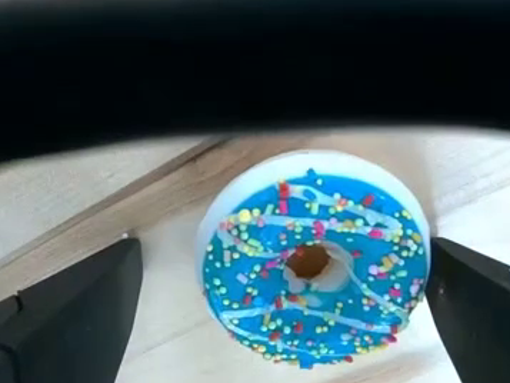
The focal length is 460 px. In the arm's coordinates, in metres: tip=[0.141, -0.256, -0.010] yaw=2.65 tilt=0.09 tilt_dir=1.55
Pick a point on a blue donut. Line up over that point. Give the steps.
Blue donut: pixel (327, 317)
Going straight down, the gripper lands at: (286, 261)
Offset right in the picture ≈ 0.008 m
Offset up in the picture ≈ -0.009 m
Picture right, in the arm's axes = (cos(yaw), sin(yaw)) = (cos(2.65), sin(2.65)) = (-0.882, 0.472)
Picture up, in the arm's axes = (-sin(yaw), cos(yaw)) = (-0.472, -0.882)
Move = offset right · picture right + offset up · picture up = 0.008 · (-0.882, 0.472) + (-0.009) · (-0.472, -0.882) = (-0.003, 0.012) m
Target = tip + move = (0.141, -0.256) + (-0.003, 0.012) = (0.138, -0.244) m
Length of the move = √((-0.003)² + 0.012²) = 0.012 m
Lined up to begin with (within 0.02 m)? 0.012 < 0.02, so yes
